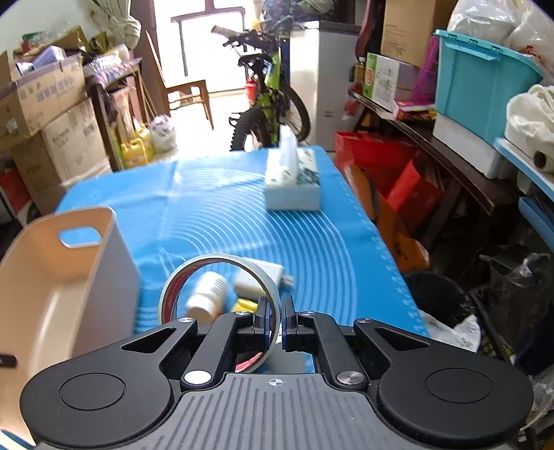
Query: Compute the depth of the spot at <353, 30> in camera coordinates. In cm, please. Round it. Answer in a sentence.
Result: The distance from the camera to the spot at <353, 30> is 99 centimetres.
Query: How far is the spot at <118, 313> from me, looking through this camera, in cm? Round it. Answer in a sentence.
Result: From the lens, the spot at <118, 313> is about 25 centimetres away.
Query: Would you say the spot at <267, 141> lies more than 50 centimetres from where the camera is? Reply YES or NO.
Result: YES
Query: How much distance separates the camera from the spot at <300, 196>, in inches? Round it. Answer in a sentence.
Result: In this image, the depth of the spot at <300, 196> is roughly 16 inches.
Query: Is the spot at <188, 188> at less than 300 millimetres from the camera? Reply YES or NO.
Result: NO
